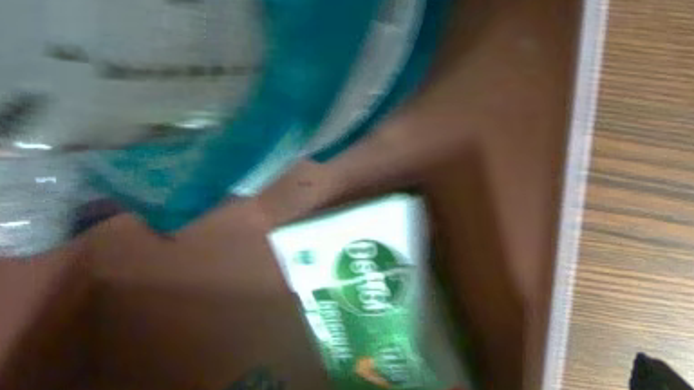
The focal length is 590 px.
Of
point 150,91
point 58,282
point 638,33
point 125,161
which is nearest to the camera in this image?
point 150,91

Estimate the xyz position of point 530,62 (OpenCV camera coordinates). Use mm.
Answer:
(68, -49, 209)

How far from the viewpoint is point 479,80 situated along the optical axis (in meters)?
0.216

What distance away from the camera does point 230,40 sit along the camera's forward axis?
0.089m

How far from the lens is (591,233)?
21.5cm

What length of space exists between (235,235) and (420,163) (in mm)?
85

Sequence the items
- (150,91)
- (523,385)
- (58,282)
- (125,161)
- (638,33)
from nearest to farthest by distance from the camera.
(150,91), (125,161), (638,33), (523,385), (58,282)

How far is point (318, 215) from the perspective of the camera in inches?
8.54

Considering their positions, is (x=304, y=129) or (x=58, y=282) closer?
(x=304, y=129)

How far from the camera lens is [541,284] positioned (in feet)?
0.731

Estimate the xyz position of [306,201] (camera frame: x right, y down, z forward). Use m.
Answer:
(-0.015, 0.002, 0.245)

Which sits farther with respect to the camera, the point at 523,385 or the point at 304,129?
the point at 523,385

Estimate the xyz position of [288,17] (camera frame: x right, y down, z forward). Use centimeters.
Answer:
(-1.0, -3.1, 10.2)

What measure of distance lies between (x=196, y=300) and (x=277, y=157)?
167 millimetres

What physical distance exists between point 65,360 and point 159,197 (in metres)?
0.185

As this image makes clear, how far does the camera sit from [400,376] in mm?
212

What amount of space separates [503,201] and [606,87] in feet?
0.188

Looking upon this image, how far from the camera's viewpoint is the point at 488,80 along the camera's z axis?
0.215 m

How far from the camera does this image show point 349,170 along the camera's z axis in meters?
0.237

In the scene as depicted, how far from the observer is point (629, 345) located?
218 mm

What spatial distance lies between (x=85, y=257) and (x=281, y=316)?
0.295ft

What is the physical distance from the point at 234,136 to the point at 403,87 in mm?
112

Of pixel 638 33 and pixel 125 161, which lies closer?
pixel 125 161
